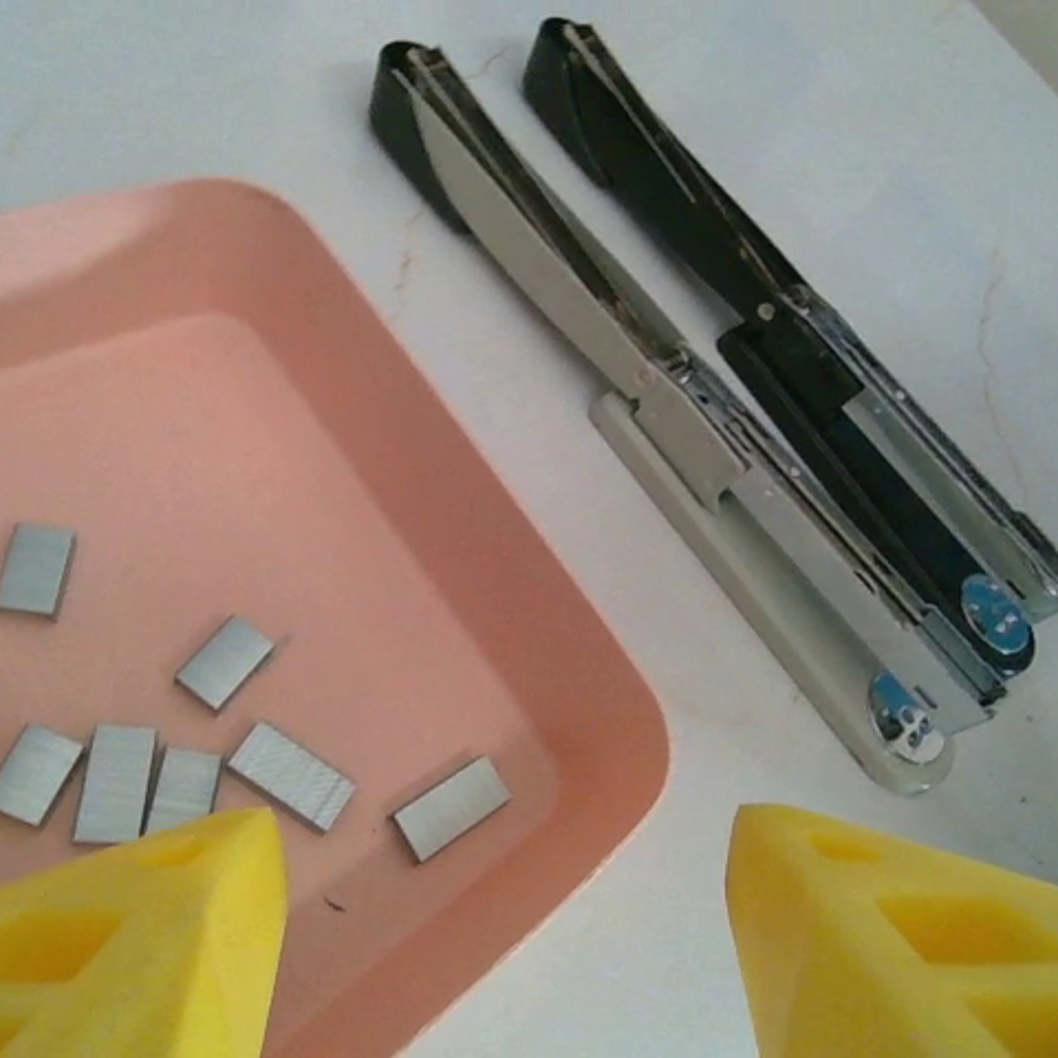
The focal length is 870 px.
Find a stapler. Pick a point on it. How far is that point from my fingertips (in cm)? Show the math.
Where the fingertips would meet: pixel (507, 850), depth ≈ 9.4 cm
Stapler: pixel (867, 549), depth ≈ 24.9 cm
Forward = object depth - fingertip depth = 24.9 - 9.4 = 15.5 cm
Right of the fingertips ≈ 10.7 cm
Down from the fingertips ≈ -2.8 cm
Total distance = √(forward² + right² + down²) = √(15.5² + 10.7² + (-2.8)²) = 19.0 cm
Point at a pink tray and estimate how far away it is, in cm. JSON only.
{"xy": [155, 373], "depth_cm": 22.5}
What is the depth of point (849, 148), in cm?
41.9
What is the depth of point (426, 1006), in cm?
14.8
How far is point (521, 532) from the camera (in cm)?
19.7
